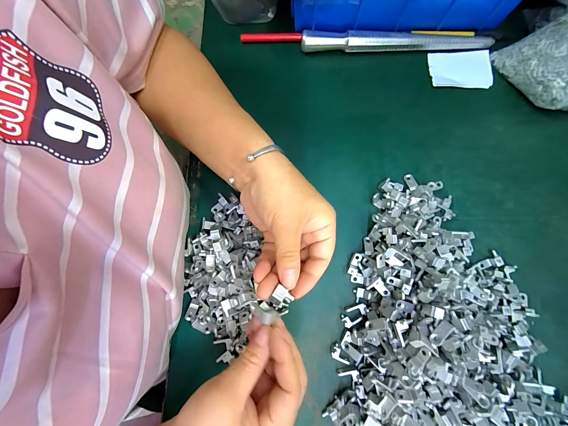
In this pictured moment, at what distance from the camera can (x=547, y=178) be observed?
0.298 metres

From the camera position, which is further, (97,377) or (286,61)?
(286,61)

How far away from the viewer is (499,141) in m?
0.309

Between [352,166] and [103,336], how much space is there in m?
0.290

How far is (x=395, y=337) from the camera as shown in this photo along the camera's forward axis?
23.8cm

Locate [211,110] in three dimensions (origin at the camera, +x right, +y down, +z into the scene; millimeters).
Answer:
(-65, -93, 224)

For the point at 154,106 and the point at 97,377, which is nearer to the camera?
the point at 97,377

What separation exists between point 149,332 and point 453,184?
1.169ft

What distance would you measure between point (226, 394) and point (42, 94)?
0.211 metres

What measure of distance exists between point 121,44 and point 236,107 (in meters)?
0.094

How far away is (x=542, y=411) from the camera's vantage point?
233 mm

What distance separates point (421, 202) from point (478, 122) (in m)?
0.137

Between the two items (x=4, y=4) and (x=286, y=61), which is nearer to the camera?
(x=4, y=4)

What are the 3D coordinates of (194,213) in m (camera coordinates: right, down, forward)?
(-0.109, 0.001, 0.303)

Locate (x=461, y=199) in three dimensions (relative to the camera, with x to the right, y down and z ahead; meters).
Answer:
(0.211, -0.016, 0.296)

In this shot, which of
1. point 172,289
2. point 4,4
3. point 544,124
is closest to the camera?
point 4,4

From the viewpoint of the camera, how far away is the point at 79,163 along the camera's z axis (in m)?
0.152

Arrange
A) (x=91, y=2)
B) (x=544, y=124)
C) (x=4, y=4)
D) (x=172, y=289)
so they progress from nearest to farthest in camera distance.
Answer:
(x=4, y=4)
(x=91, y=2)
(x=172, y=289)
(x=544, y=124)

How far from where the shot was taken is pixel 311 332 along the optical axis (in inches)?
10.85

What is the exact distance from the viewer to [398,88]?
322 mm

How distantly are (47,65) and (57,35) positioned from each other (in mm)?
19

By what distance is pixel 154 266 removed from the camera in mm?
206

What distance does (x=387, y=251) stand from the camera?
0.835 feet
